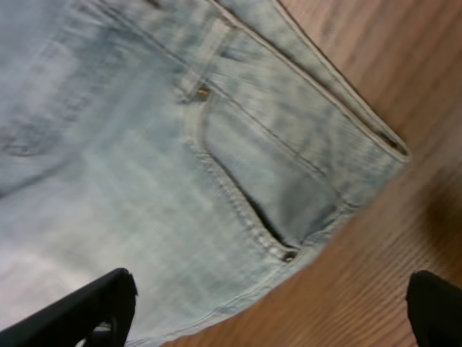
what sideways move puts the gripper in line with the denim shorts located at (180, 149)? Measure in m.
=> 0.060 m left.
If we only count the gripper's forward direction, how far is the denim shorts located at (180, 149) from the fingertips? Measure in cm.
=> About 12.2 cm.
